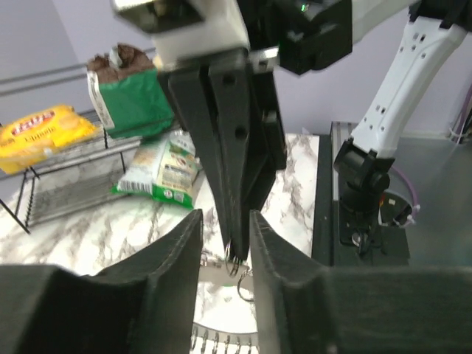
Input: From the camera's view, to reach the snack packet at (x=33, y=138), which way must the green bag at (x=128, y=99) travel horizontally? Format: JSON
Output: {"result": "left"}
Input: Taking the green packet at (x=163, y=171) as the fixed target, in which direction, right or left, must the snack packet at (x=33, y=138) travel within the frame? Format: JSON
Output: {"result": "right"}
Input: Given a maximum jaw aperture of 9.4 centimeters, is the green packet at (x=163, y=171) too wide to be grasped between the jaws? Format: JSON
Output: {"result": true}
